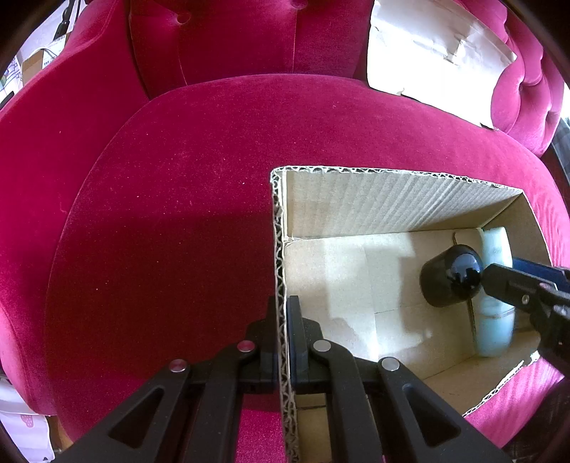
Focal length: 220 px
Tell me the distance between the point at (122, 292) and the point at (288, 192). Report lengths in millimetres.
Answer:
Roughly 204 mm in a straight line.
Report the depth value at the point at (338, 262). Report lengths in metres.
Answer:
Roughly 0.168 m from the viewpoint.
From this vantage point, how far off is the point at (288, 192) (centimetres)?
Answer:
Around 13.2 cm.
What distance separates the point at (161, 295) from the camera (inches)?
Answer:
Somewhere near 7.2 in.
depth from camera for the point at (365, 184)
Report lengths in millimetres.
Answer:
The camera is 131 mm from the point at (365, 184).
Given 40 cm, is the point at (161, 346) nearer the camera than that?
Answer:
Yes.
